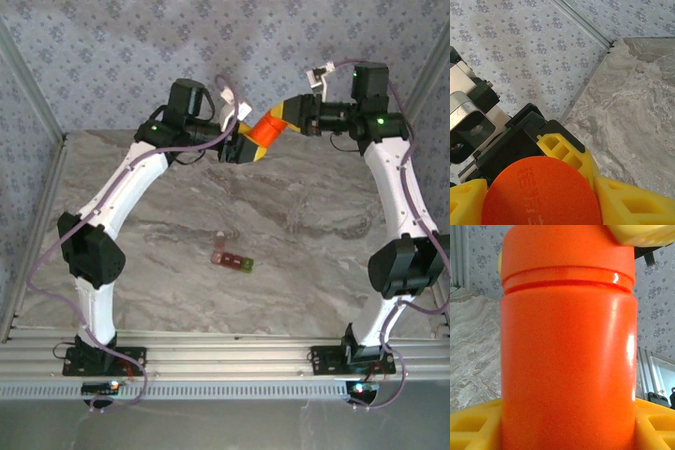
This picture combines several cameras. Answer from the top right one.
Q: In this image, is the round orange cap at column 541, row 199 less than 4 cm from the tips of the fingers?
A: yep
